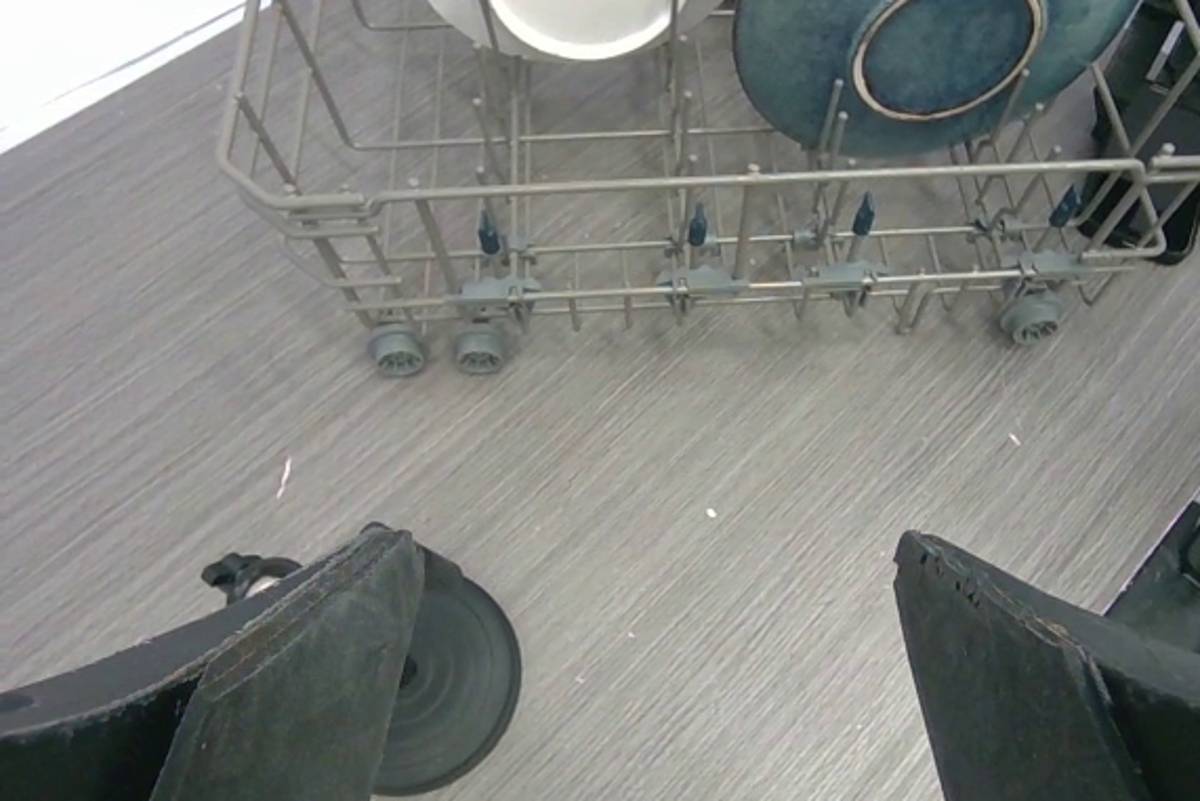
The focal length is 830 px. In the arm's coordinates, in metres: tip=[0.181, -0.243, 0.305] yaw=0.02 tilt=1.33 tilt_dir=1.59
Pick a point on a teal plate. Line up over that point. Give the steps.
Teal plate: pixel (927, 26)
Going straight down, the gripper lands at: (649, 745)
Error right in the image ≈ 0.133 m
Error up in the image ≈ 0.315 m
Image right, in the arm's axes = (cos(yaw), sin(yaw)) = (cos(0.02), sin(0.02)) = (1.000, 0.020)
Image up, in the arm's axes = (-sin(yaw), cos(yaw)) = (-0.020, 1.000)
Move = error right · image right + error up · image up = 0.133 · (1.000, 0.020) + 0.315 · (-0.020, 1.000) = (0.127, 0.318) m
Target = tip + move = (0.181, -0.243) + (0.127, 0.318) = (0.308, 0.075) m
Distance to move = √(0.127² + 0.318²) = 0.342 m
Lined up before moving (within 0.02 m)? 0.342 ≥ 0.02, so no
